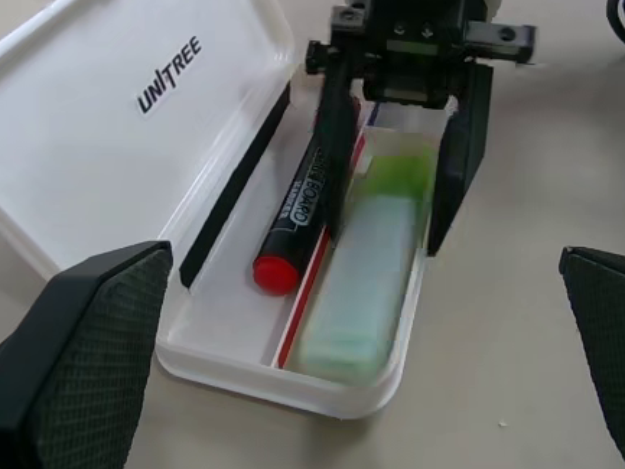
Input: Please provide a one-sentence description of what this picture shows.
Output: A black robotic gripper reaches into an open white case on a pale surface, with several items inside the case and dark gripper pads visible at the left and right edges of the picture.
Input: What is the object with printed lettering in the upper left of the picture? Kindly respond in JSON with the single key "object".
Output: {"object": "open white case lid"}
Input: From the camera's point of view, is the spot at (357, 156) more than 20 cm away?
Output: Yes
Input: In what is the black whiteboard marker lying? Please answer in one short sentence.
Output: The marker is lying in the white case.
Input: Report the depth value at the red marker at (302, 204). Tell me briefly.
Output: Maybe 23.1 cm.
